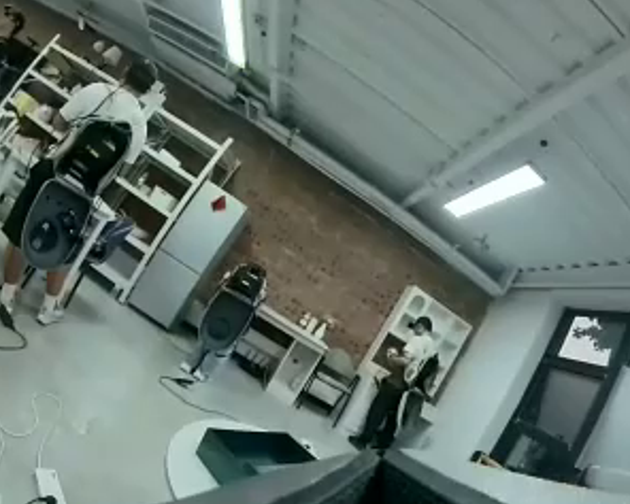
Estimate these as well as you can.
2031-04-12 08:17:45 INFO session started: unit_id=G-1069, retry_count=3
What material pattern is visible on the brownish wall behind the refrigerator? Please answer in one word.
Brick
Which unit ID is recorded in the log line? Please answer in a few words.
G-1069
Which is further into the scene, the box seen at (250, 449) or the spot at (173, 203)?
The spot at (173, 203)
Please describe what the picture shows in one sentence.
The picture shows a tilted view of an indoor workspace in which people wearing dark backpack-like equipment stand near shelves and tables, with a grey refrigerator against the wall and lit panels on the ceiling.
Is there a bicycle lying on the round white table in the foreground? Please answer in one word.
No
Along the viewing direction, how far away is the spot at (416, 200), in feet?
12.0 feet
